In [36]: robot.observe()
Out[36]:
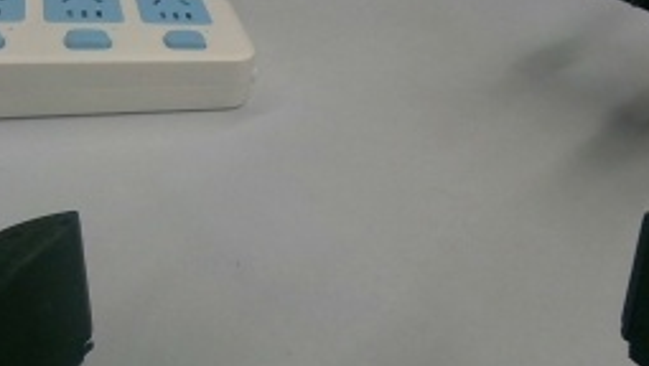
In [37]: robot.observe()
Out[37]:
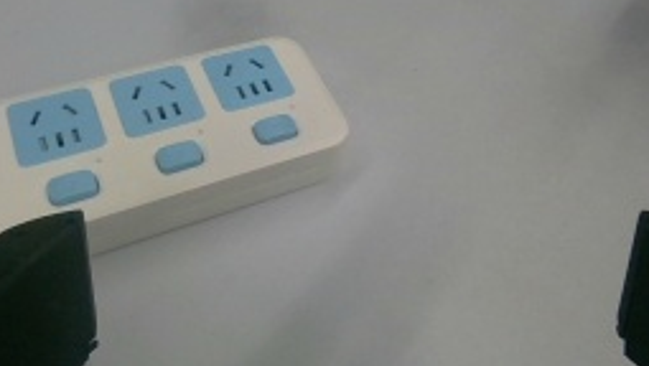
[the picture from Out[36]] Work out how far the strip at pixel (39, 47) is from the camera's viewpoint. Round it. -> Around 22 cm.
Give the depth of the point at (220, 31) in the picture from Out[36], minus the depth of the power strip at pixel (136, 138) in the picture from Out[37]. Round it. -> 4 cm.
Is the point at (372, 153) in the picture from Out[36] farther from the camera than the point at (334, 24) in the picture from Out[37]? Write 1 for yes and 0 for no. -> 0
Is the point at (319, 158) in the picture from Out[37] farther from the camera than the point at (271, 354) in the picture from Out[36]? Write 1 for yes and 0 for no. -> 1
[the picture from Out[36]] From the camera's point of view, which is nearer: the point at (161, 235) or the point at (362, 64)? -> The point at (161, 235).
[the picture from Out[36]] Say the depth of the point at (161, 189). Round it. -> Around 22 cm.
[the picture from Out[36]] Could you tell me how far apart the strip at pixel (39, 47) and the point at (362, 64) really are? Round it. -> Around 18 cm.
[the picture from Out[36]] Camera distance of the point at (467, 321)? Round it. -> Around 21 cm.
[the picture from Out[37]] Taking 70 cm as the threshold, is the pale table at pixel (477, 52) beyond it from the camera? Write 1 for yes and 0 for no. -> 0
